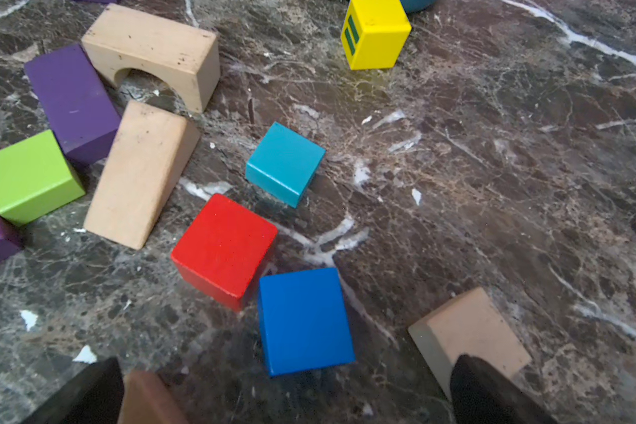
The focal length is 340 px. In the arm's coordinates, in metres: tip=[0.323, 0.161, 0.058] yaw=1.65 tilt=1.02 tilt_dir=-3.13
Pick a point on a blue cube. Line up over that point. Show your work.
Blue cube: at (304, 319)
Spot straight below the gripper: (270, 388)
Gap right in the image ≈ 0.009 m
Gap up in the image ≈ 0.017 m
Image right, in the arm's axes = (cos(yaw), sin(yaw)) = (cos(1.65), sin(1.65)) = (-0.079, 0.997)
Image up, in the arm's axes = (-sin(yaw), cos(yaw)) = (-0.997, -0.079)
Move = gap right · image right + gap up · image up = 0.009 · (-0.079, 0.997) + 0.017 · (-0.997, -0.079) = (-0.018, 0.008) m
New position = tip + move = (0.323, 0.161) + (-0.018, 0.008) = (0.305, 0.169) m
Length of the move = √((-0.018)² + 0.008²) = 0.01970 m
Lined up already (within 0.02 m)? 0.01970 < 0.02, so yes
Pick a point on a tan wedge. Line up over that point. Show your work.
Tan wedge: at (142, 173)
Spot straight below the gripper: (270, 388)
Gap right in the image ≈ -0.061 m
Gap up in the image ≈ 0.076 m
Image right, in the arm's axes = (cos(yaw), sin(yaw)) = (cos(1.65), sin(1.65)) = (-0.079, 0.997)
Image up, in the arm's axes = (-sin(yaw), cos(yaw)) = (-0.997, -0.079)
Move = gap right · image right + gap up · image up = -0.061 · (-0.079, 0.997) + 0.076 · (-0.997, -0.079) = (-0.071, -0.067) m
New position = tip + move = (0.323, 0.161) + (-0.071, -0.067) = (0.252, 0.094) m
Length of the move = √((-0.071)² + (-0.067)²) = 0.098 m
Lined up already (within 0.02 m)? 0.098 ≥ 0.02, so no
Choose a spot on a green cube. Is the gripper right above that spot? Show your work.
Green cube: at (29, 176)
Spot straight below the gripper: (270, 388)
Gap right in the image ≈ -0.108 m
Gap up in the image ≈ 0.073 m
Image right, in the arm's axes = (cos(yaw), sin(yaw)) = (cos(1.65), sin(1.65)) = (-0.079, 0.997)
Image up, in the arm's axes = (-sin(yaw), cos(yaw)) = (-0.997, -0.079)
Move = gap right · image right + gap up · image up = -0.108 · (-0.079, 0.997) + 0.073 · (-0.997, -0.079) = (-0.064, -0.113) m
New position = tip + move = (0.323, 0.161) + (-0.064, -0.113) = (0.259, 0.048) m
Length of the move = √((-0.064)² + (-0.113)²) = 0.130 m
Lined up (within 0.02 m)? 0.130 ≥ 0.02, so no
